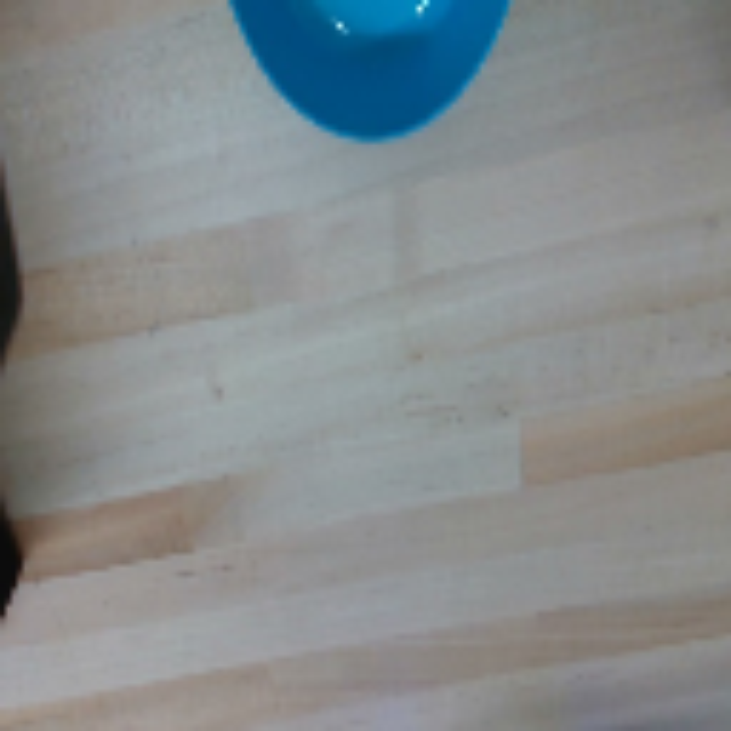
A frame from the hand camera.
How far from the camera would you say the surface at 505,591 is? Approx. 16.5 in.
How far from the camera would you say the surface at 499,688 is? Approx. 17.5 in.
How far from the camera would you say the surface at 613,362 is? Approx. 14.5 in.
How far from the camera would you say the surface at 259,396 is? Approx. 14.8 in.
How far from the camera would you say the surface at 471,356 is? Approx. 14.5 in.
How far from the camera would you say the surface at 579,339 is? Approx. 14.3 in.
